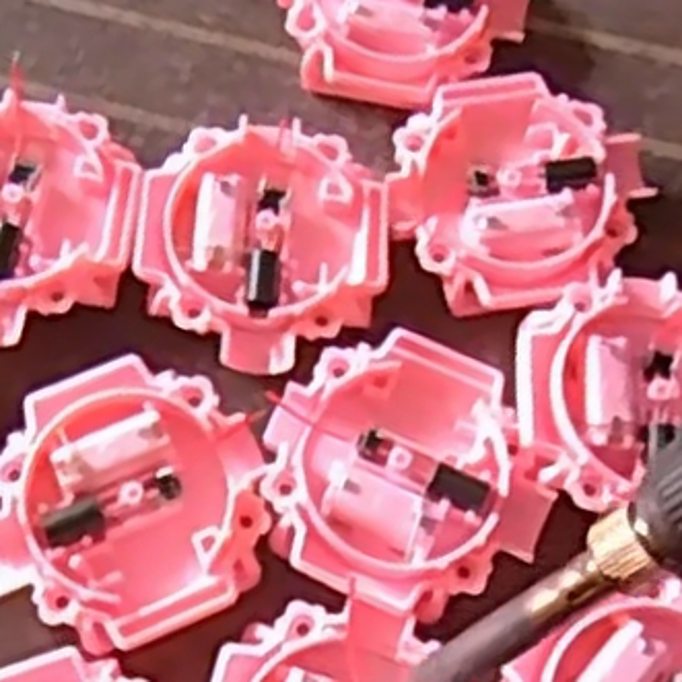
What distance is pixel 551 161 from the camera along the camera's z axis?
0.287 m

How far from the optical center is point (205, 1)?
312mm

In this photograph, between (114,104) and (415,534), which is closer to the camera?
(415,534)

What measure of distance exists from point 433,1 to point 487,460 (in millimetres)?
106

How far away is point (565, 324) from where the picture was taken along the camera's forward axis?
0.272 m

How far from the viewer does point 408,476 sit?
10.38 inches

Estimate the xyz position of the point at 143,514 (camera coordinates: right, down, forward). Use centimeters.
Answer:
(-3.8, 3.3, 26.0)

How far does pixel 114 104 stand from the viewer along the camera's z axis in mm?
300

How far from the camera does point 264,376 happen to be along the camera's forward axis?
0.903ft

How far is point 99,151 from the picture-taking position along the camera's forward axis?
282 millimetres

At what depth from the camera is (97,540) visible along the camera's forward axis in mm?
256

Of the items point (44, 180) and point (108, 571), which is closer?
point (108, 571)

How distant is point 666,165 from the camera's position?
30.4cm

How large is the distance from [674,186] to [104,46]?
0.135 m

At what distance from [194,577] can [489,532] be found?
0.057 metres

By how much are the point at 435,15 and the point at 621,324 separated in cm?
8.1

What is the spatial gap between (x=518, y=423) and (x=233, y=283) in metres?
0.064

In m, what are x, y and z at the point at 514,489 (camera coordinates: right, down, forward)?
(0.034, 0.029, 0.264)

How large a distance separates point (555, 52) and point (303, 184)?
7.1cm

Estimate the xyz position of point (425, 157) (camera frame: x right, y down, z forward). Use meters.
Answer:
(0.018, -0.040, 0.290)

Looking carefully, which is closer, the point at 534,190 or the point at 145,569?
the point at 145,569
